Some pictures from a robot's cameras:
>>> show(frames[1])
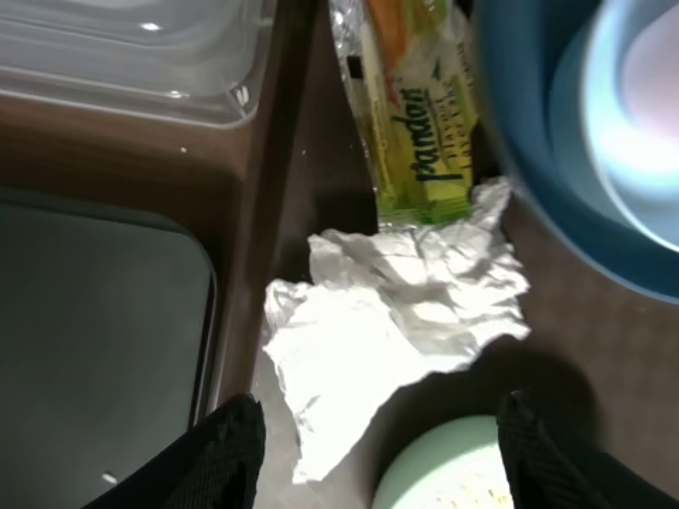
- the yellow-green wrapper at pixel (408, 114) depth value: 18.0 centimetres
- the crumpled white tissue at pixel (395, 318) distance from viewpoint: 17.1 centimetres
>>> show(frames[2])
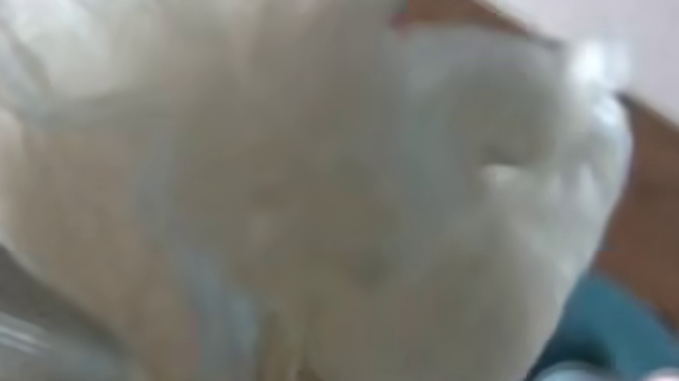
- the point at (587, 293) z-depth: 38.1 centimetres
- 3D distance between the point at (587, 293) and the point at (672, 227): 18.0 centimetres
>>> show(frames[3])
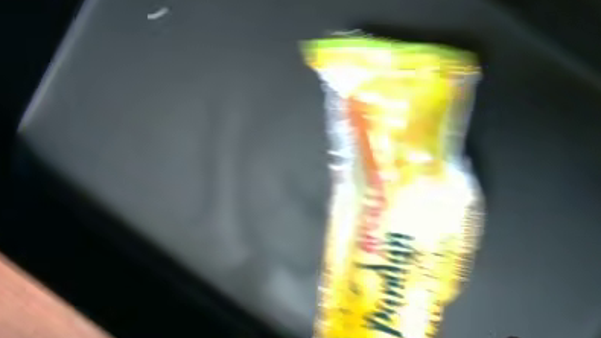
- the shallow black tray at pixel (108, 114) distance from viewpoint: 22.1 centimetres
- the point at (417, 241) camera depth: 18.5 centimetres
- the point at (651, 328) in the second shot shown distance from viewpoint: 37.9 centimetres
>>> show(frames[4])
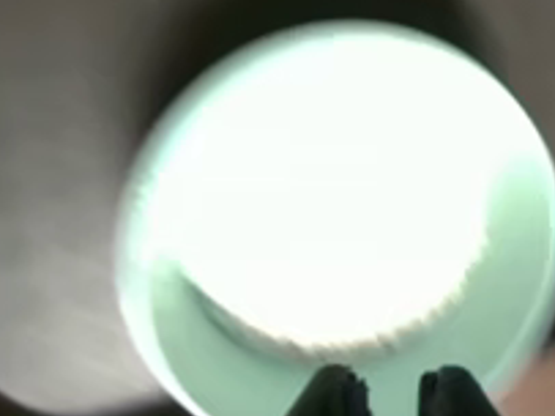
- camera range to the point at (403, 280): 28.8 centimetres
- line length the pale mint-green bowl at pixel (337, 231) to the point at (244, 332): 4.2 centimetres
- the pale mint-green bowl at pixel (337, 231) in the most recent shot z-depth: 28.2 centimetres
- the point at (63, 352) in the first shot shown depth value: 19.4 centimetres
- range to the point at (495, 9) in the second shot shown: 52.6 centimetres
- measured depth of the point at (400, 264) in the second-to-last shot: 18.7 centimetres
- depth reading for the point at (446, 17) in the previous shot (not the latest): 18.1 centimetres
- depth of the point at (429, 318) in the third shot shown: 18.9 centimetres
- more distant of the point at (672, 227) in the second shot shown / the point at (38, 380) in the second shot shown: The point at (672, 227) in the second shot shown
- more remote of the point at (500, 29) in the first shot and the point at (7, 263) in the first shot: The point at (7, 263) in the first shot
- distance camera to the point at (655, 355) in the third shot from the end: 38.3 centimetres
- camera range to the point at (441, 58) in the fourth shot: 23.7 centimetres
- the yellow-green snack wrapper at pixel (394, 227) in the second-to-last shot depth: 18.6 centimetres
